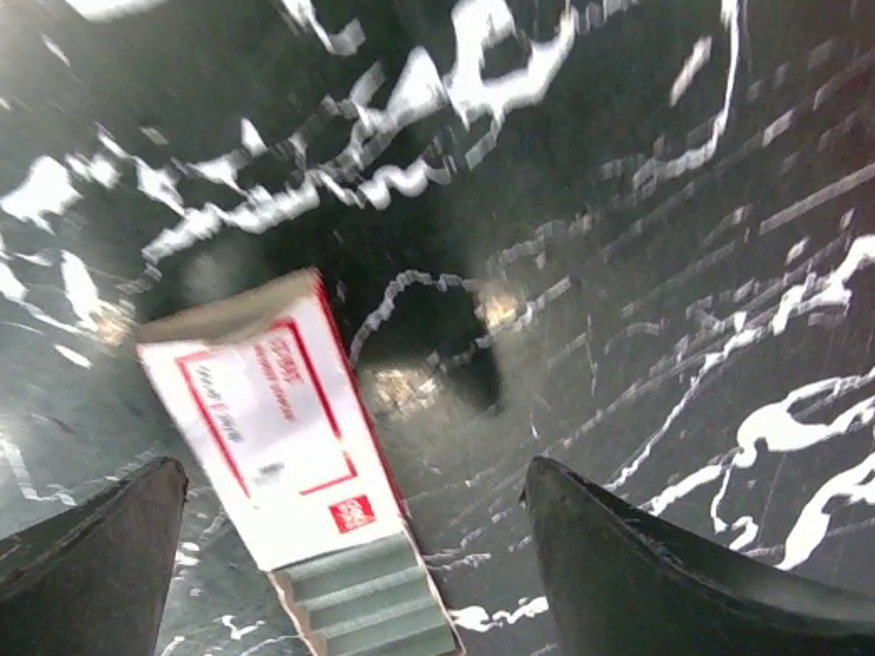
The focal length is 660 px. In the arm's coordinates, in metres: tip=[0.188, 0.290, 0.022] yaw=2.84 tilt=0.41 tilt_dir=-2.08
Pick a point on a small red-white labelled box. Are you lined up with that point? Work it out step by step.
Small red-white labelled box: pixel (266, 409)
Going straight down, the gripper lands at: (355, 464)
Error right in the image ~ -0.020 m
Error up in the image ~ 0.016 m
Image right, in the arm's axes = (cos(yaw), sin(yaw)) = (cos(2.84), sin(2.84)) = (-0.955, 0.297)
Image up, in the arm's axes = (-sin(yaw), cos(yaw)) = (-0.297, -0.955)
Move = error right * image right + error up * image up = -0.020 * (-0.955, 0.297) + 0.016 * (-0.297, -0.955) = (0.014, -0.021) m
New position = tip + move = (0.188, 0.290) + (0.014, -0.021) = (0.202, 0.269) m
Distance to move = sqrt(0.014**2 + (-0.021)**2) = 0.025 m
Lined up (within 0.02 m)? 0.025 >= 0.02, so no
